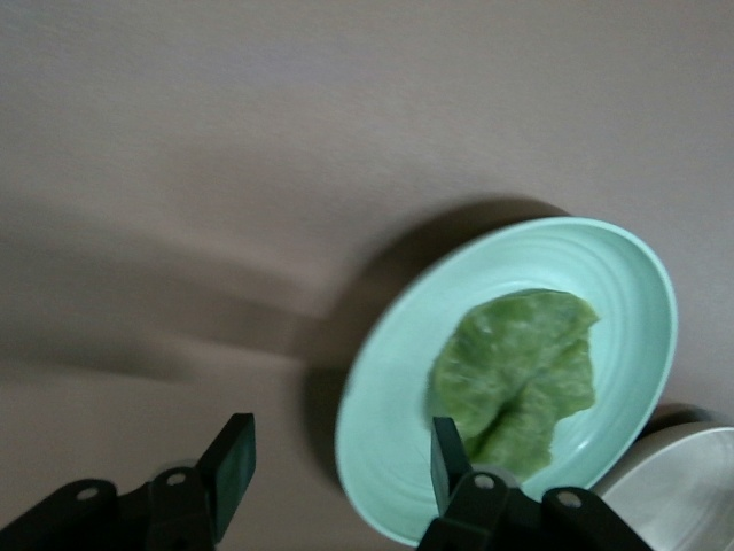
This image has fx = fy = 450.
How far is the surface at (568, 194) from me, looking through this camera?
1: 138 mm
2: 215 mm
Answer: 2
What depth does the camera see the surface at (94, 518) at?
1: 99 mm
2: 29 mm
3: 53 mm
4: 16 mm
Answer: 1
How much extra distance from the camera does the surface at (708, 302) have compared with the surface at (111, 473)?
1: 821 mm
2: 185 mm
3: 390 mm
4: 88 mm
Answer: 4
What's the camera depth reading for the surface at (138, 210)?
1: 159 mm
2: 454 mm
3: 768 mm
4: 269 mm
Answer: 1
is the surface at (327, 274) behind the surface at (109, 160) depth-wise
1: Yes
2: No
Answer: 1
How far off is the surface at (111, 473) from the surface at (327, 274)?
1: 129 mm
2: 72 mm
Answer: 1
